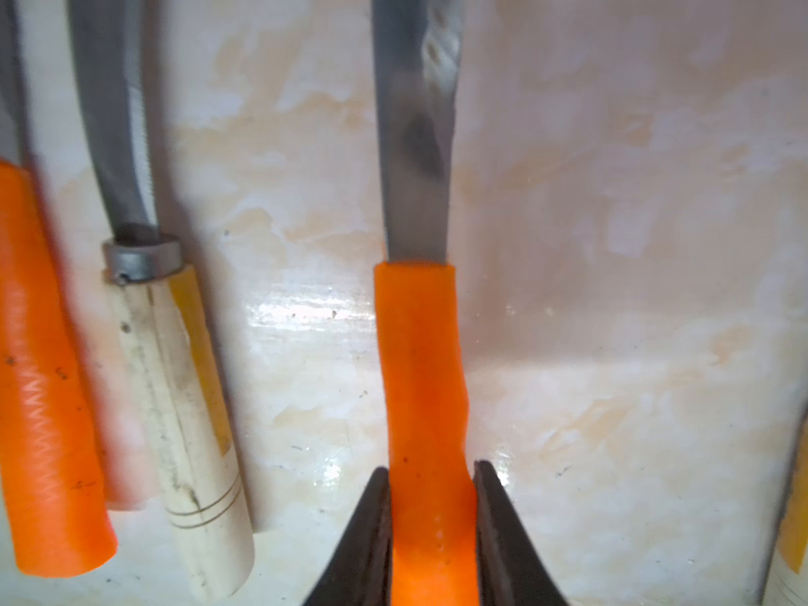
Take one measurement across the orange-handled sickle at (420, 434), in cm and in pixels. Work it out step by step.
True size ≈ 1.9 cm
Edge pixels: (388, 436), (466, 432)
Apparent size = √((466 - 388)² + (436 - 432)²) = 78 px
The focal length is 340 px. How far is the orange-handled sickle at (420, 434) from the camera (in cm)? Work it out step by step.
Depth = focal length · true size / apparent size = 340 · 1.9 / 78 = 8.3 cm
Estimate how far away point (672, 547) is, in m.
0.156
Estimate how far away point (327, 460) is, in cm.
13.9
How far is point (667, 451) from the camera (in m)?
0.134
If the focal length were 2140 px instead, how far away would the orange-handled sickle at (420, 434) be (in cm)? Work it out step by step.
Depth = focal length · true size / apparent size = 2140 · 1.9 / 78 = 52.1 cm
